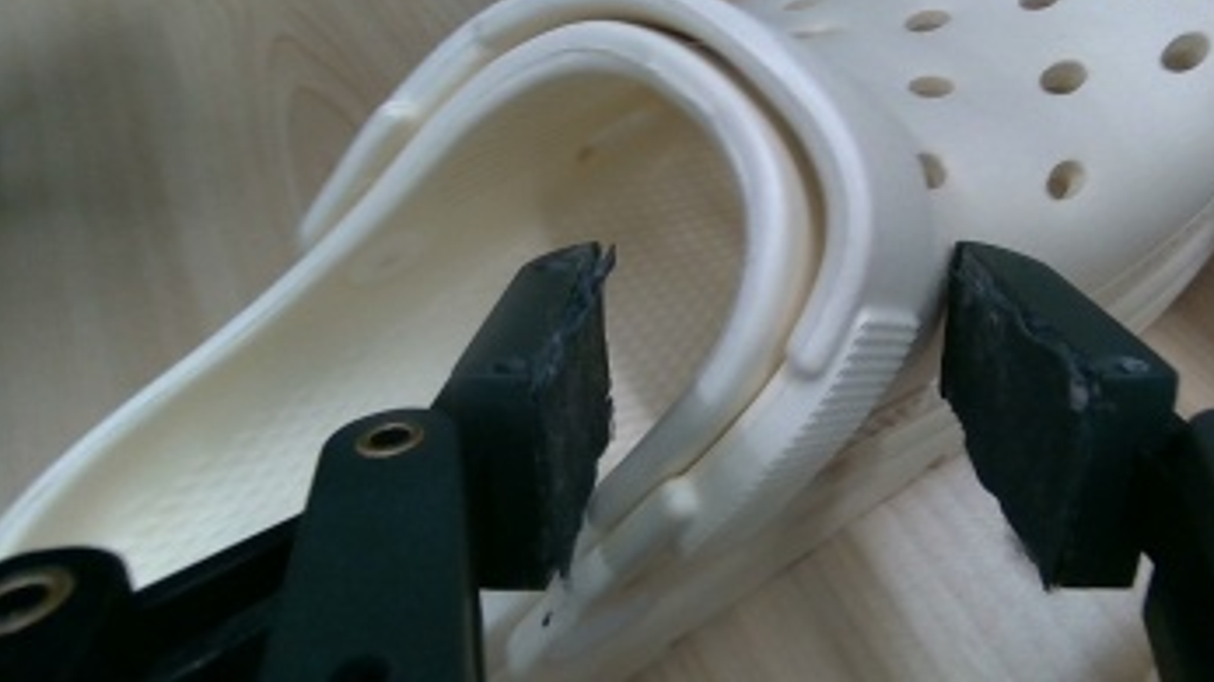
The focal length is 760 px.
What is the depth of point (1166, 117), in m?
0.123
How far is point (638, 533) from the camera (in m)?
0.090
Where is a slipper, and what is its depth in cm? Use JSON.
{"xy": [1002, 82], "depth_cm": 11.8}
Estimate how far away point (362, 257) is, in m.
0.146
